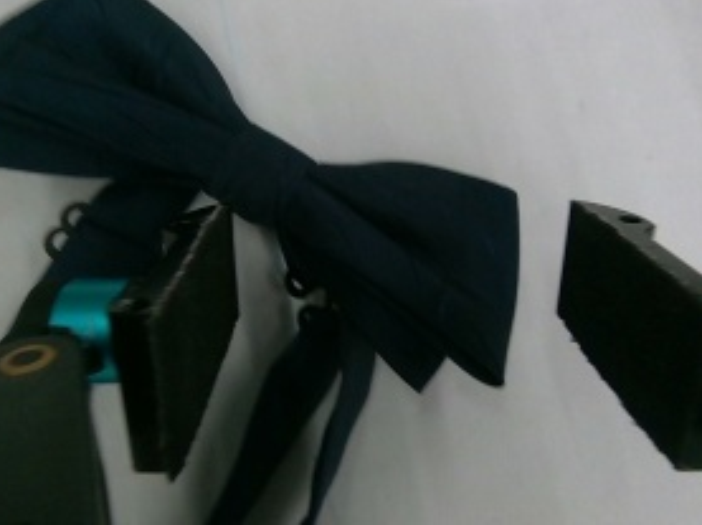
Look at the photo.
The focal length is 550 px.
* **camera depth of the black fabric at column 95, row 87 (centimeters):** 11
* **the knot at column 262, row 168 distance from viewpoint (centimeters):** 11
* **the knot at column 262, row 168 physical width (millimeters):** 16
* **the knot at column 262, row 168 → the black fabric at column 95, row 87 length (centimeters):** 4
